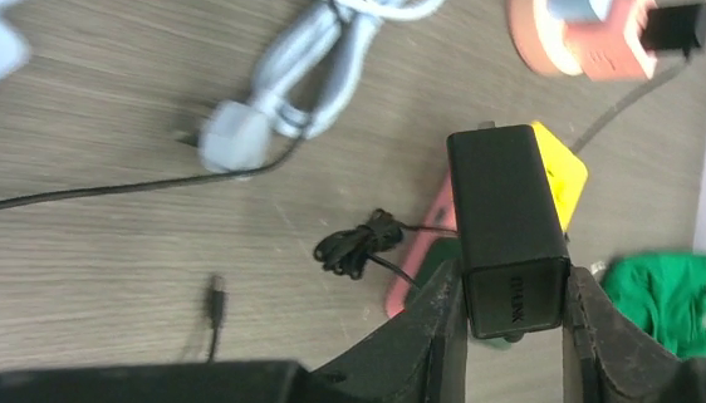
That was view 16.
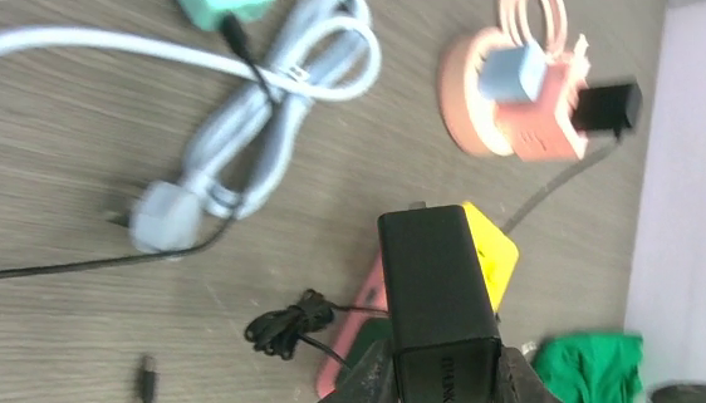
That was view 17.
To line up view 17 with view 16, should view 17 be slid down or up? up
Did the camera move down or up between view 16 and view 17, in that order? up
